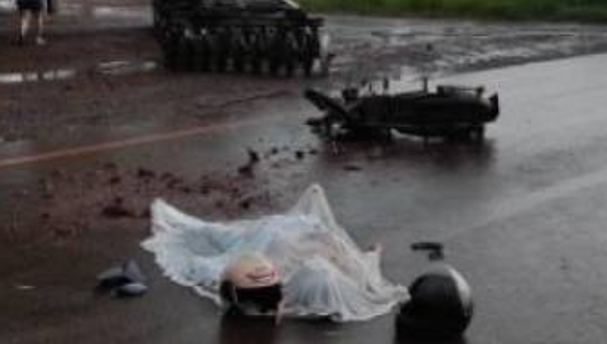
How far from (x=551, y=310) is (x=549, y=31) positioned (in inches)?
910

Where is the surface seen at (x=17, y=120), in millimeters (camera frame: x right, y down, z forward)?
(-2915, -526, 11838)

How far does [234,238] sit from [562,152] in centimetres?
473

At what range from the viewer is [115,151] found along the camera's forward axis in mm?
10044

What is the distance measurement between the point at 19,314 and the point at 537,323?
245 centimetres

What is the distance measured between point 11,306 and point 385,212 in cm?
300

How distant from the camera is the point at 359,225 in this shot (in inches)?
292

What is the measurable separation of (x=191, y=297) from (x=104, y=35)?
1868 centimetres

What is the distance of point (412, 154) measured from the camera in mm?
10171

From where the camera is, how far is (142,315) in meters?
5.46

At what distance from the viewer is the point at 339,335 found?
17.2 ft

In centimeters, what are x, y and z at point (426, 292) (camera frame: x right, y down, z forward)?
(56, 55, 520)

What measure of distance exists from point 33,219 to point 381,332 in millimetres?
2953

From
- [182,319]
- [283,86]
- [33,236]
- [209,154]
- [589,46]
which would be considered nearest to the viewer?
[182,319]

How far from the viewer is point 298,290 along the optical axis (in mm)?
5625

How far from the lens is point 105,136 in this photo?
35.6 ft

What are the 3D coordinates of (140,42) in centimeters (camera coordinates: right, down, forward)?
(-313, -249, 2227)

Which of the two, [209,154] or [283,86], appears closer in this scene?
[209,154]

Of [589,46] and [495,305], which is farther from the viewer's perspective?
[589,46]

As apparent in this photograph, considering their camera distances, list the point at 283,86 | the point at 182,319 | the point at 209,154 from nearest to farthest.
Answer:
the point at 182,319 < the point at 209,154 < the point at 283,86

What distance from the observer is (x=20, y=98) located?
13612 millimetres

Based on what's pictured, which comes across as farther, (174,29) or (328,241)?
(174,29)

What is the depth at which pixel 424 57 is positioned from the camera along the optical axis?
2072 cm
